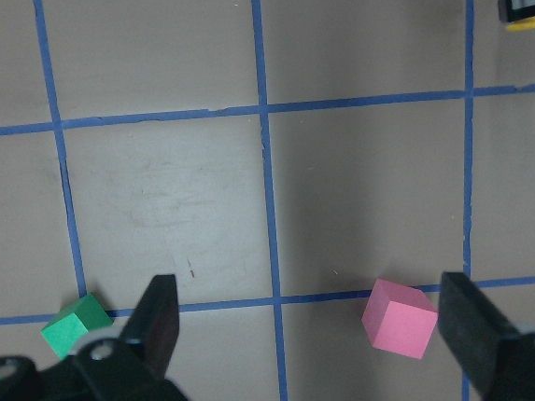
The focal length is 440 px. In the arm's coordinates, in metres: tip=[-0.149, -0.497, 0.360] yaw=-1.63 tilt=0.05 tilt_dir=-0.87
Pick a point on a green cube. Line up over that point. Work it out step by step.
Green cube: at (85, 316)
Spot straight below the gripper: (281, 157)
Gap right in the image: about -0.231 m
Gap up in the image: about -0.177 m
Image right, in the arm's axes = (cos(yaw), sin(yaw)) = (cos(-1.63), sin(-1.63)) = (-0.059, -0.998)
Image up, in the arm's axes = (-sin(yaw), cos(yaw)) = (0.998, -0.059)
Move = gap right * image right + gap up * image up = -0.231 * (-0.059, -0.998) + (-0.177) * (0.998, -0.059) = (-0.163, 0.241) m
New position = tip + move = (-0.149, -0.497) + (-0.163, 0.241) = (-0.312, -0.256) m
Distance to move = sqrt((-0.163)^2 + 0.241^2) = 0.291 m
Lined up before moving (within 0.02 m)? 0.291 >= 0.02, so no
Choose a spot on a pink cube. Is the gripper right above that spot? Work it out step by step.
Pink cube: at (401, 316)
Spot straight below the gripper: (281, 157)
Gap right in the image: about 0.129 m
Gap up in the image: about -0.175 m
Image right, in the arm's axes = (cos(yaw), sin(yaw)) = (cos(-1.63), sin(-1.63)) = (-0.059, -0.998)
Image up, in the arm's axes = (-sin(yaw), cos(yaw)) = (0.998, -0.059)
Move = gap right * image right + gap up * image up = 0.129 * (-0.059, -0.998) + (-0.175) * (0.998, -0.059) = (-0.182, -0.118) m
New position = tip + move = (-0.149, -0.497) + (-0.182, -0.118) = (-0.331, -0.615) m
Distance to move = sqrt((-0.182)^2 + (-0.118)^2) = 0.217 m
Lined up (within 0.02 m)? 0.217 >= 0.02, so no
